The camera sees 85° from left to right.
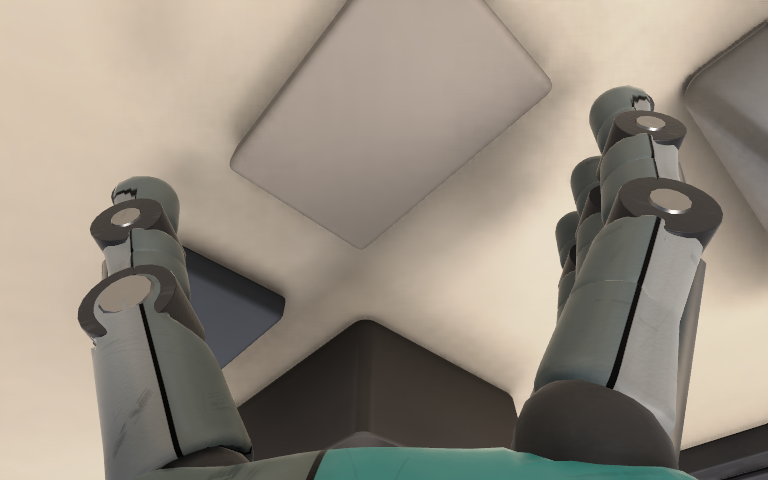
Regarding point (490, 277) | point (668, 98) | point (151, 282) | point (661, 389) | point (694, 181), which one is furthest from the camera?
point (490, 277)

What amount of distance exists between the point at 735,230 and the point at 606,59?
0.357 ft

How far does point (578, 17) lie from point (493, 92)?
0.033 metres

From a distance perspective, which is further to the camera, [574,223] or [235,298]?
[235,298]

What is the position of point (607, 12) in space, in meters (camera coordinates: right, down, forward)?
(0.065, -0.067, 0.124)

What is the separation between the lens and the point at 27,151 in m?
0.151

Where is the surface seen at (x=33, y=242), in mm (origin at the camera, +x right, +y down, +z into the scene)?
(-149, 1, 179)

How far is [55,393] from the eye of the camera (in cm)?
26.3

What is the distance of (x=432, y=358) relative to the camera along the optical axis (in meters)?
0.232

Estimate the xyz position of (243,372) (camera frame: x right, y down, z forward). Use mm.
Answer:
(-83, 78, 251)

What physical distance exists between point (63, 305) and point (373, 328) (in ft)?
0.499

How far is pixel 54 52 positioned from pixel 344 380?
0.162 meters

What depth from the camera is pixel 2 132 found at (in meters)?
0.146

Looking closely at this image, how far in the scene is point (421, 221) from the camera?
17.6cm

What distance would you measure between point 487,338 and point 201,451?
19.1cm

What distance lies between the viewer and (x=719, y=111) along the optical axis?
0.123 meters

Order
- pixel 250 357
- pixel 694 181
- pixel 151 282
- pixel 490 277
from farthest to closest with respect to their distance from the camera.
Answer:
pixel 250 357
pixel 490 277
pixel 694 181
pixel 151 282

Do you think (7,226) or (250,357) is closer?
(7,226)

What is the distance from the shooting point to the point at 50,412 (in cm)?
27.9

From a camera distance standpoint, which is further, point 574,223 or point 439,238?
point 439,238

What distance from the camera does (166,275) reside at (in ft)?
0.281

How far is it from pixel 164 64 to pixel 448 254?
0.128 metres

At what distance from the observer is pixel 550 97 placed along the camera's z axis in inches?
5.55
